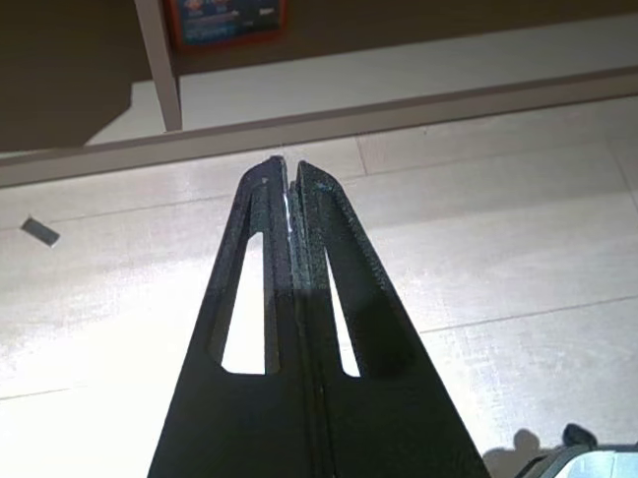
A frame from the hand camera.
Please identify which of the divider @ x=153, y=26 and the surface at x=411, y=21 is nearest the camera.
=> the divider @ x=153, y=26
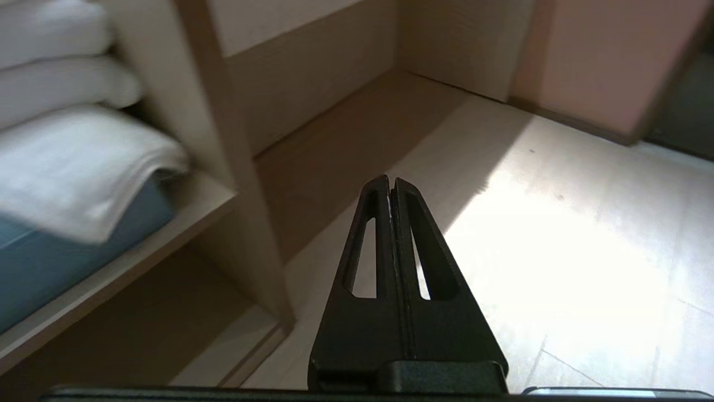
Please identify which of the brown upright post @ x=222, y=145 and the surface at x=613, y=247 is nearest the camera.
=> the brown upright post @ x=222, y=145
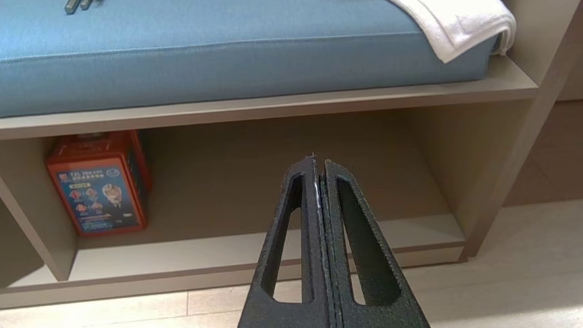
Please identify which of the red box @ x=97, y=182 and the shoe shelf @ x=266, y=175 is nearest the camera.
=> the red box
